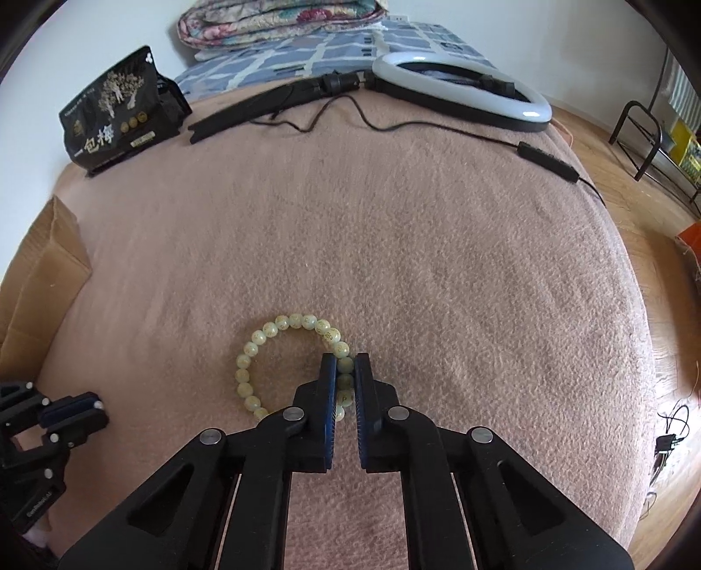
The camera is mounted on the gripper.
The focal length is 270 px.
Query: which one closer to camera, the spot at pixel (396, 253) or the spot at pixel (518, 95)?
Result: The spot at pixel (396, 253).
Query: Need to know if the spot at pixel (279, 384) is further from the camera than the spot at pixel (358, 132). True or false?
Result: False.
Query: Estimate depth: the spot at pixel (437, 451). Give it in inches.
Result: Around 2.4 in.
